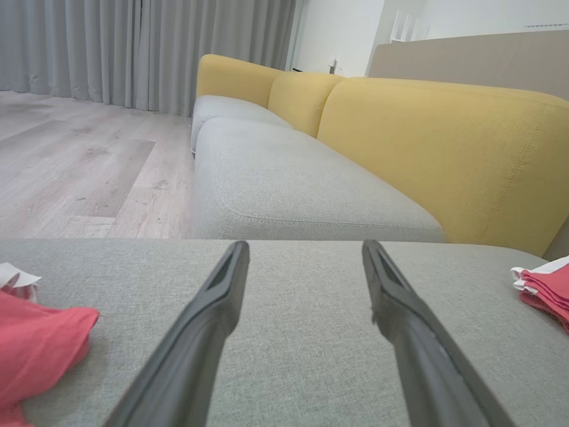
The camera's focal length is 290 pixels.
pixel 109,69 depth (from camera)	294 cm
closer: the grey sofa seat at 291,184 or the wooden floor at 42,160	the grey sofa seat
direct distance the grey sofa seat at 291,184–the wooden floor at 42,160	141 cm
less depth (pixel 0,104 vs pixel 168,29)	pixel 0,104
